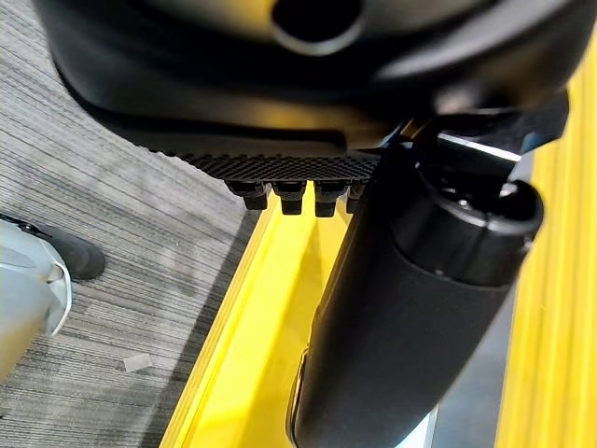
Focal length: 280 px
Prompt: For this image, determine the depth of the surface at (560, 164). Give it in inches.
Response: 8.3in

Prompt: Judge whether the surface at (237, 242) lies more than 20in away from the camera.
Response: Yes

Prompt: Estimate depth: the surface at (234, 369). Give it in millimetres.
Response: 428mm

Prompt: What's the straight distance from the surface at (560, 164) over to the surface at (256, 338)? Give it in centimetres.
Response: 42.7cm

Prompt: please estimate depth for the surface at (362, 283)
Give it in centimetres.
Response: 7.0cm

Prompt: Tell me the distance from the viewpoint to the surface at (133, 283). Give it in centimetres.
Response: 53.4cm

